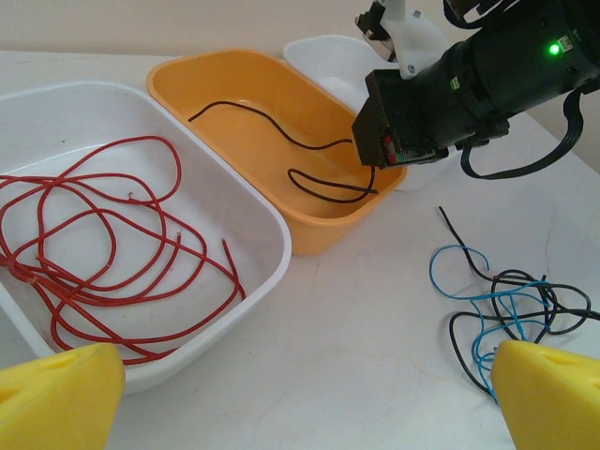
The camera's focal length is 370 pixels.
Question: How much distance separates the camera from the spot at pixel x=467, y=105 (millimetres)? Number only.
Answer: 224

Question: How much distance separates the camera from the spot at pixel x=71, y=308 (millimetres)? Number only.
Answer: 246

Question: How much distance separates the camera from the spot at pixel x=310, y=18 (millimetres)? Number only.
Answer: 544

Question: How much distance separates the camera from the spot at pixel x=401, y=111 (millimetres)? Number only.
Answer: 256

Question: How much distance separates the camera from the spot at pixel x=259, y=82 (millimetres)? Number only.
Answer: 433

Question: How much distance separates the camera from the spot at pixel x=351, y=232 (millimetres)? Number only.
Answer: 366

